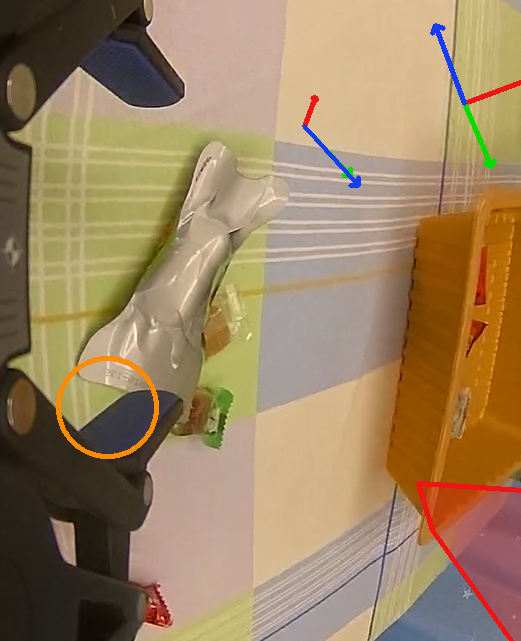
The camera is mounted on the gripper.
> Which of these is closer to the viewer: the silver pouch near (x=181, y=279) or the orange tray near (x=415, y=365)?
silver pouch
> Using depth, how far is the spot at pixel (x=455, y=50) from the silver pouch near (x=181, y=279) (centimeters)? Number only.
28.1
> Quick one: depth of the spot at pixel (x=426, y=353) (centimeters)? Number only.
37.1
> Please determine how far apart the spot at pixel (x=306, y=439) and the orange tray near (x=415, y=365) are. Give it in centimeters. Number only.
10.4
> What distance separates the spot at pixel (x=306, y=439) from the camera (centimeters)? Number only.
34.2
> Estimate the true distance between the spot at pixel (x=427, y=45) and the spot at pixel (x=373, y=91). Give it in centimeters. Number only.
7.1
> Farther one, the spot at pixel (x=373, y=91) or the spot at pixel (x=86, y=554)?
spot at pixel (x=373, y=91)
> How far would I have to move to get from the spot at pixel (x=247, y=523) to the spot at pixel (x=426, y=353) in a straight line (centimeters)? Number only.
17.1
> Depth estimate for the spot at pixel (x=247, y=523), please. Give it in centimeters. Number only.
32.4
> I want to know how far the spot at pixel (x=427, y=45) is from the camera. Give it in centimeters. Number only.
31.6
